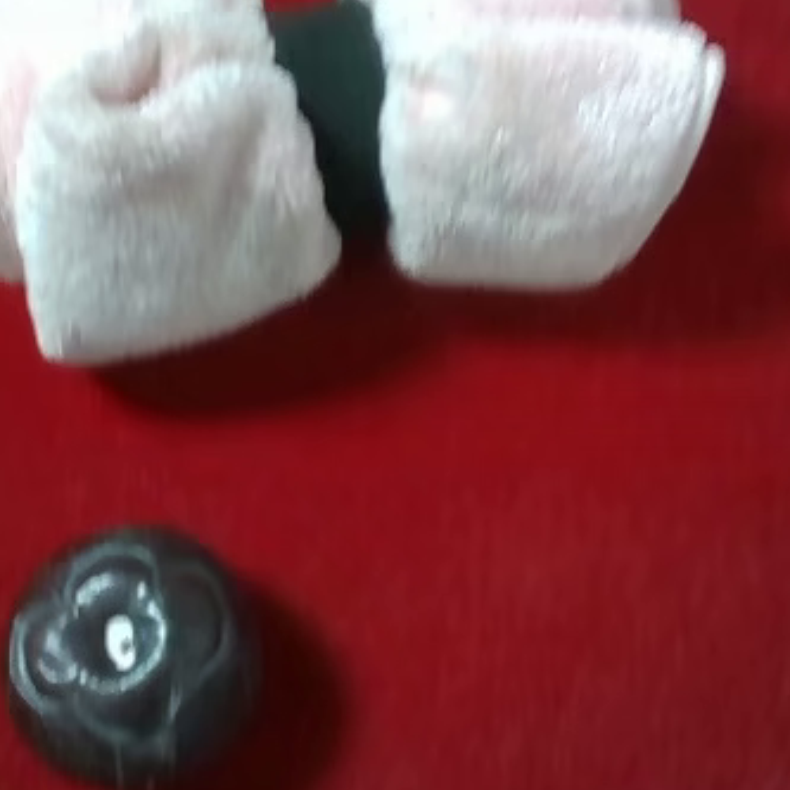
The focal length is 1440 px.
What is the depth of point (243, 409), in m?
0.380
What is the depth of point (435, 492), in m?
0.372
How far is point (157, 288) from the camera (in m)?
0.335
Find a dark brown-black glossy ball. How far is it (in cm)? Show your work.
Position in the image: (129, 646)
Endpoints: (40, 752), (224, 567)
Size in the image = sqrt((224 - 40)^2 + (752 - 567)^2) = 261 px
True size ≈ 5.5 cm
Distance from the camera = focal length * true size / size in the image = 1440 * 5.5 / 261 = 30.3 cm
